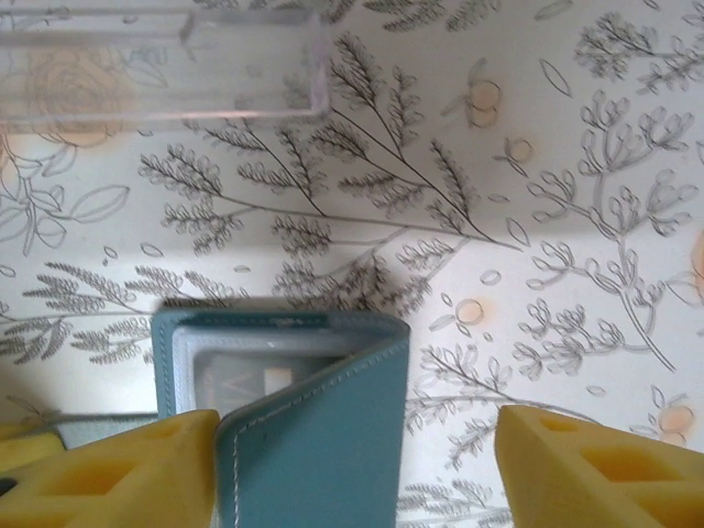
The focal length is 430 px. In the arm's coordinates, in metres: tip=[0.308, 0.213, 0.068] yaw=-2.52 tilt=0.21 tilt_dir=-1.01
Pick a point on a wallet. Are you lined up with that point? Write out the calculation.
Wallet: pixel (306, 387)
Spot straight below the gripper: (358, 378)
Error right in the image ≈ -0.013 m
Error up in the image ≈ 0.006 m (measured in the arm's xy plane; from this camera angle, the point appears below the landing spot)
Image right, in the arm's axes = (cos(yaw), sin(yaw)) = (cos(-2.52), sin(-2.52)) = (-0.813, -0.582)
Image up, in the arm's axes = (-sin(yaw), cos(yaw)) = (0.582, -0.813)
Move = error right · image right + error up · image up = -0.013 · (-0.813, -0.582) + 0.006 · (0.582, -0.813) = (0.014, 0.003) m
New position = tip + move = (0.308, 0.213) + (0.014, 0.003) = (0.322, 0.216) m
Distance to move = √(0.014² + 0.003²) = 0.014 m
Lined up (within 0.02 m)? 0.014 < 0.02, so yes
